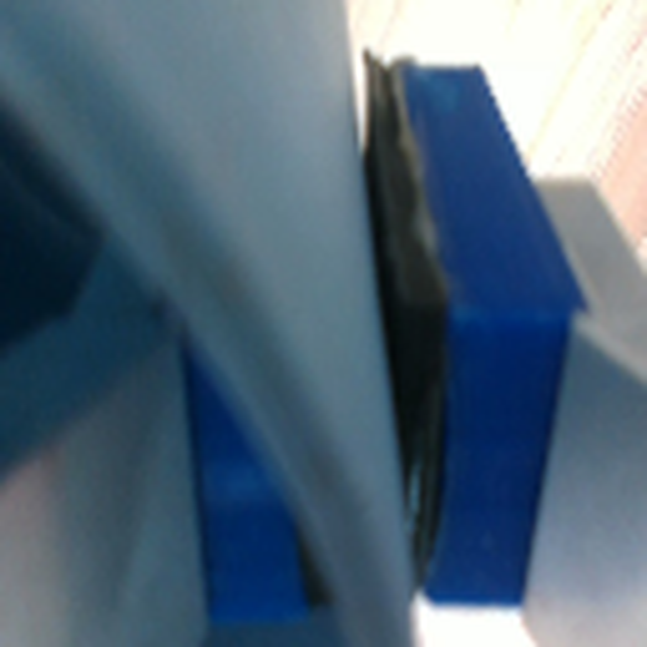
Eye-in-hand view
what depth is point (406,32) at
About 253 millimeters.
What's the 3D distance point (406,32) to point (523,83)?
roughly 53 millimeters
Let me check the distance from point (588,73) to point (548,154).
Around 29 millimeters, point to point.
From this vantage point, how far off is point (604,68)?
The depth is 267 millimeters.
